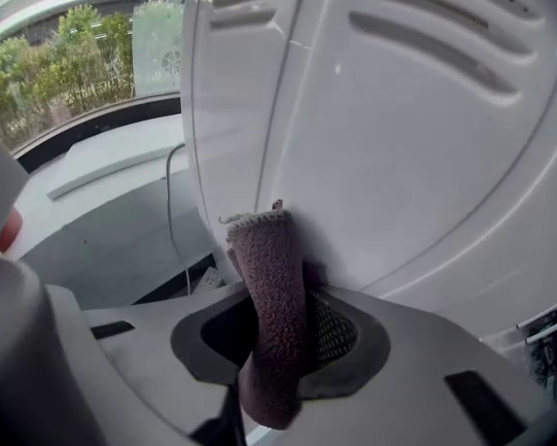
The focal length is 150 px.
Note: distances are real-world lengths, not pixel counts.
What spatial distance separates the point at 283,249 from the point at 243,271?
2.4 cm

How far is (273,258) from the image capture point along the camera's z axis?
0.078m

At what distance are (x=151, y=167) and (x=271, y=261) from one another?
255 millimetres

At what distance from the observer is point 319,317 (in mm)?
80

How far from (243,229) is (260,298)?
1.46 inches

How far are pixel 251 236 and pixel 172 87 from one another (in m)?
0.631

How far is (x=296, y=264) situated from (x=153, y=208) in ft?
0.800

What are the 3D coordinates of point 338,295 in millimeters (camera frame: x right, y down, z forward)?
(34, 42, 82)

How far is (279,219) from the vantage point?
0.081m

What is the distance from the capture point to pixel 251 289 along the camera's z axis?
7.9 cm

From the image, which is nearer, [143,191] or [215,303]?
[215,303]

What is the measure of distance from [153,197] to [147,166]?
0.183 feet

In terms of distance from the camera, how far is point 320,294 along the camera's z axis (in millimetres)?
85

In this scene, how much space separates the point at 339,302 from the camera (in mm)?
76

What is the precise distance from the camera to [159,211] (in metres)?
0.219

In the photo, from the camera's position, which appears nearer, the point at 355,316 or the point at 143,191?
the point at 355,316

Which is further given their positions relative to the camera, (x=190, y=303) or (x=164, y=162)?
(x=164, y=162)

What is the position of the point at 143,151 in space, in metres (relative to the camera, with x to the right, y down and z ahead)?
(-0.230, -0.114, 0.200)

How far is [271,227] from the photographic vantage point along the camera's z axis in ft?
0.262

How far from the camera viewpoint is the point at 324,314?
76 mm

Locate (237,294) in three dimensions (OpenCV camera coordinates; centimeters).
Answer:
(-2.3, 3.9, 8.2)
